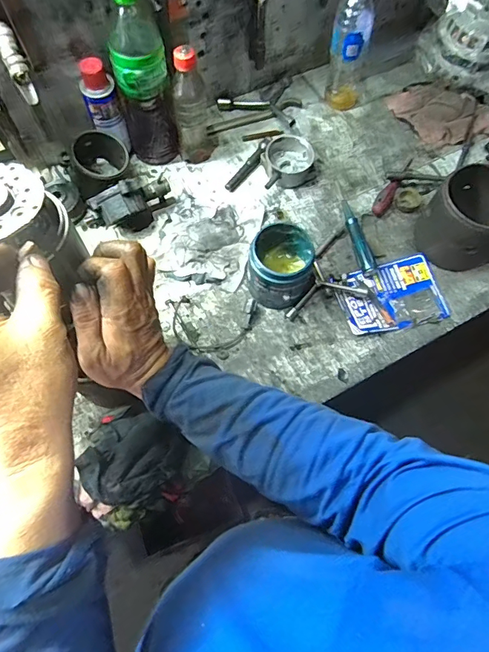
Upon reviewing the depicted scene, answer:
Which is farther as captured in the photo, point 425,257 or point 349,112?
point 349,112

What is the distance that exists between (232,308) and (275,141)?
0.319m

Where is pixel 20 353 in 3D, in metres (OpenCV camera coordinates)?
(-0.126, 0.015, 0.241)

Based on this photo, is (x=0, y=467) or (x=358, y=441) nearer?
(x=0, y=467)

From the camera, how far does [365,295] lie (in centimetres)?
66.4

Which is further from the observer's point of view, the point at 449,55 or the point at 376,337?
the point at 449,55

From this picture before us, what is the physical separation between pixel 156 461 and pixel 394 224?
1.773 feet

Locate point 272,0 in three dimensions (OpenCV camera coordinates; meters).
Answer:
(0.045, -0.530, 0.697)

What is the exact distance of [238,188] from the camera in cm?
74.4

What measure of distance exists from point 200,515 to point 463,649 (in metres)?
1.036

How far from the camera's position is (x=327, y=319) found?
663 mm

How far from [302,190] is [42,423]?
626 millimetres

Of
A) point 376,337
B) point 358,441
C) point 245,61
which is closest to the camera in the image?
point 358,441

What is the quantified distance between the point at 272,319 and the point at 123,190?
295 millimetres

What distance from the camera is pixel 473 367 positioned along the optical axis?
1542 millimetres

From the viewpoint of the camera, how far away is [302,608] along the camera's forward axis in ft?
1.005

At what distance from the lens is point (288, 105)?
0.819m

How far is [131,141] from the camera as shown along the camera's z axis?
0.736 meters

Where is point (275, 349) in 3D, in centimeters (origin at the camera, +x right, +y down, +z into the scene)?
(4.6, 3.6, 63.9)

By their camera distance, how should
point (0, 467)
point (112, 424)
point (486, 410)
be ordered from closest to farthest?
point (0, 467)
point (112, 424)
point (486, 410)

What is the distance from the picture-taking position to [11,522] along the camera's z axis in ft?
0.806

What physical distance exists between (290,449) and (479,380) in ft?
4.600

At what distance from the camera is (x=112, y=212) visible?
65.2cm
